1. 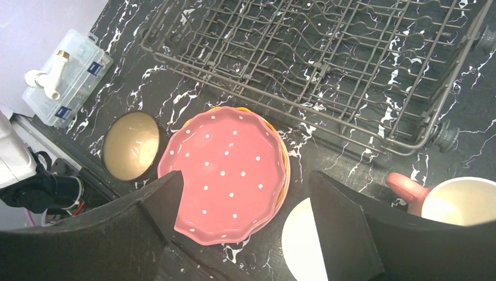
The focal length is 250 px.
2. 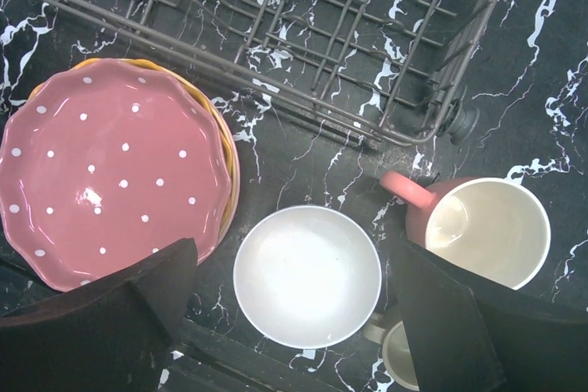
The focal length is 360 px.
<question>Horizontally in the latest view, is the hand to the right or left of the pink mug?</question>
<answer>left</answer>
